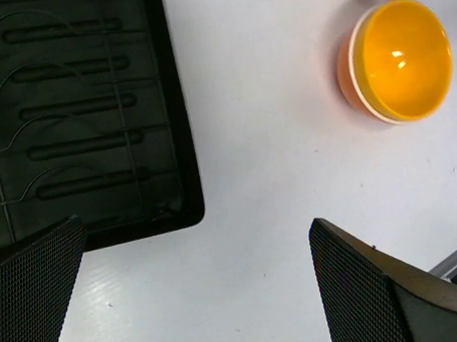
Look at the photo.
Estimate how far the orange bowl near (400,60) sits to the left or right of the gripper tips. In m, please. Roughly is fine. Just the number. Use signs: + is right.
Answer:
+0.20
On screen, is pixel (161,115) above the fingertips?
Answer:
yes
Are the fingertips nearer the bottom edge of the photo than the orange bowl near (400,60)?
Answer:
yes
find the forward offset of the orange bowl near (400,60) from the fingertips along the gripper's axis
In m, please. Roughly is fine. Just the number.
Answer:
0.27
